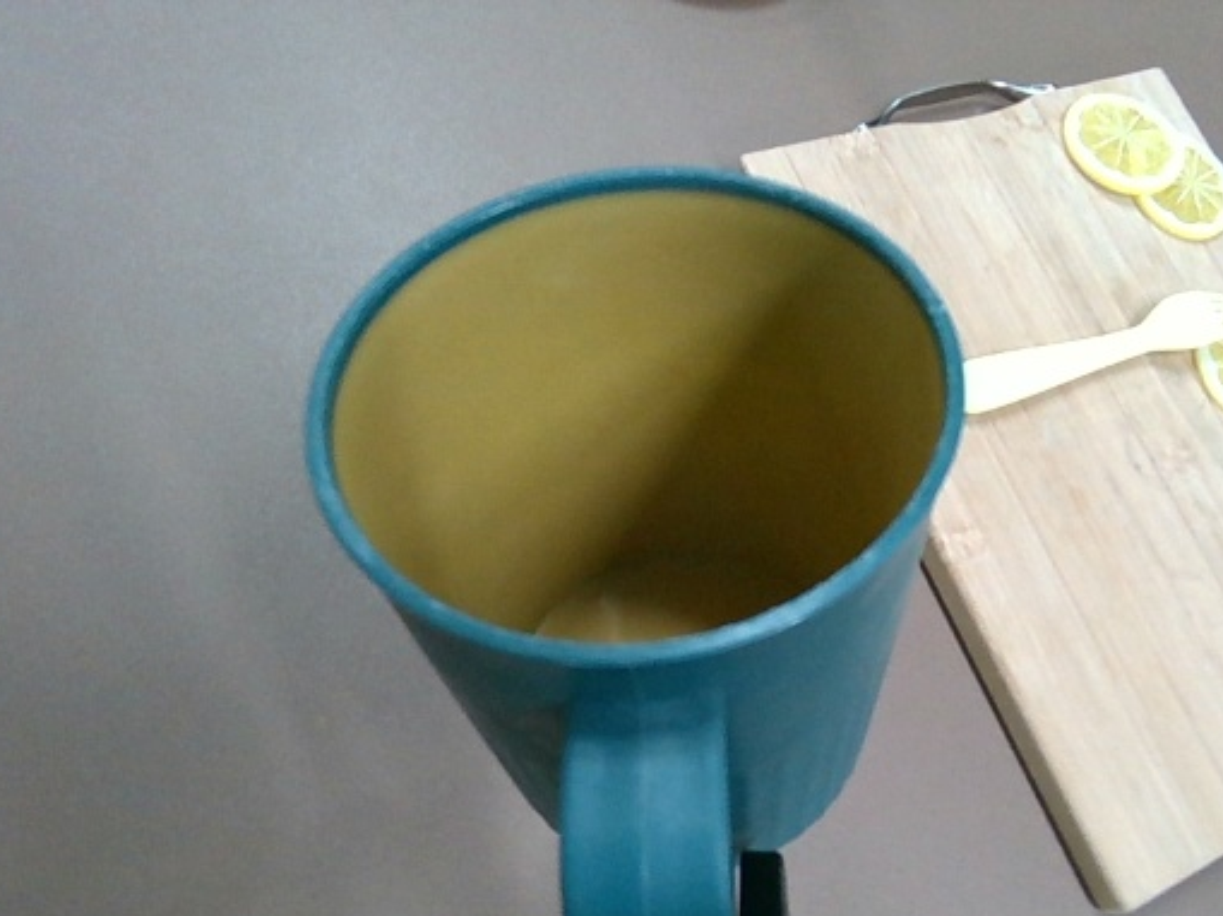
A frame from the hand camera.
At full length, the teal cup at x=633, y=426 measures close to 0.106m.
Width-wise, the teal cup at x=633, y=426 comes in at 0.072m.
